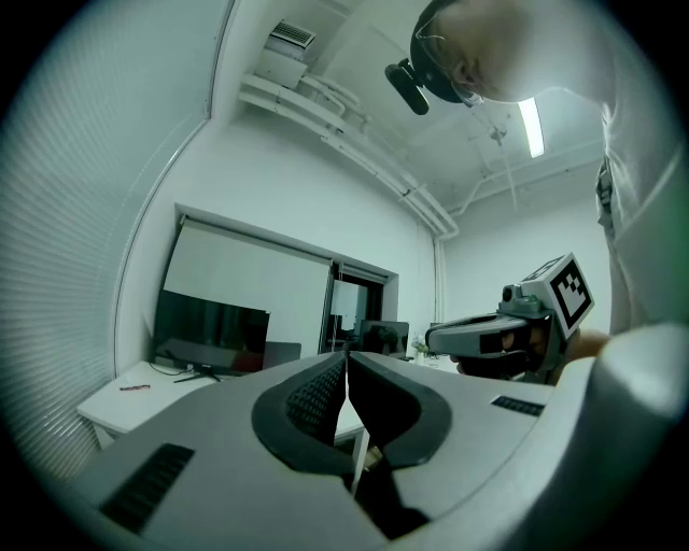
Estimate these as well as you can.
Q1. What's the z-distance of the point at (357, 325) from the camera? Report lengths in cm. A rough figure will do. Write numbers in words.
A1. one hundred eighty-nine centimetres

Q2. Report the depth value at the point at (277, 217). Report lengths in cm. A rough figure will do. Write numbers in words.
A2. one hundred twenty centimetres

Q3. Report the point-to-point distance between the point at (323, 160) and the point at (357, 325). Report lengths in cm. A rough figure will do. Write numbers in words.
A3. one hundred ninety-five centimetres

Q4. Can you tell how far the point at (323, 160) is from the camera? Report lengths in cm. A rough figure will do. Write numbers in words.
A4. one hundred fifty-eight centimetres

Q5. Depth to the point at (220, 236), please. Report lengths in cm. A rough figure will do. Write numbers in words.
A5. one hundred six centimetres

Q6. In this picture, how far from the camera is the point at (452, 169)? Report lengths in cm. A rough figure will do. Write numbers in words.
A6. two hundred thirteen centimetres

